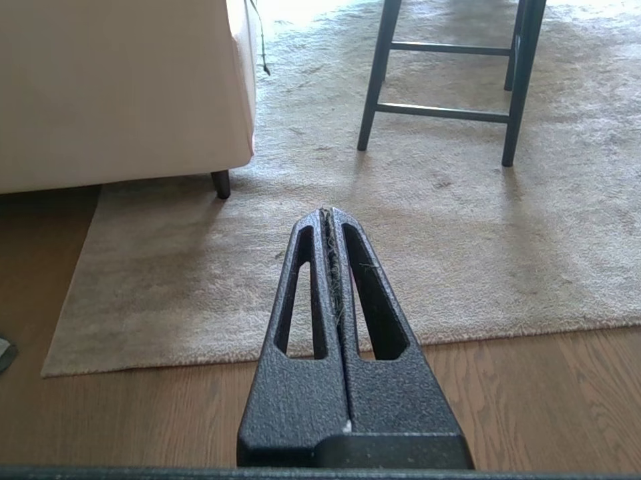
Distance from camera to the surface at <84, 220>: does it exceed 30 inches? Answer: Yes
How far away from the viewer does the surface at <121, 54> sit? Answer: Estimated at 71.9 centimeters.
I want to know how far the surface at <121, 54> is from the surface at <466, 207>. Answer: Somewhere around 79.5 centimeters.
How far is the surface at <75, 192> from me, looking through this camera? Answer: The camera is 111.6 centimeters from the surface at <75, 192>.
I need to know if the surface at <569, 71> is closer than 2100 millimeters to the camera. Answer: Yes
